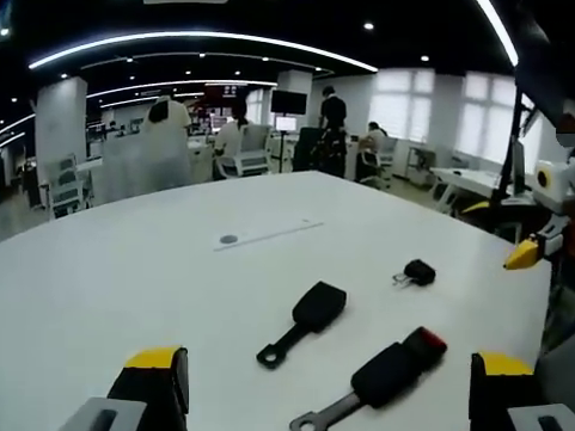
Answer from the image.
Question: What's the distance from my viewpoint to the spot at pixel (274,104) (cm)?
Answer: Looks like 341.5 centimeters.

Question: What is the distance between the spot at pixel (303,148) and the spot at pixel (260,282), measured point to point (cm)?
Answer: That's roughly 271.5 centimeters.

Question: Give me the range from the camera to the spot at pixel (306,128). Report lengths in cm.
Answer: Estimated at 292.3 centimeters.

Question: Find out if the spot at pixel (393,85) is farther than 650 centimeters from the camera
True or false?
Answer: false

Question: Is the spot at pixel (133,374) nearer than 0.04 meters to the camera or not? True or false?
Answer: false

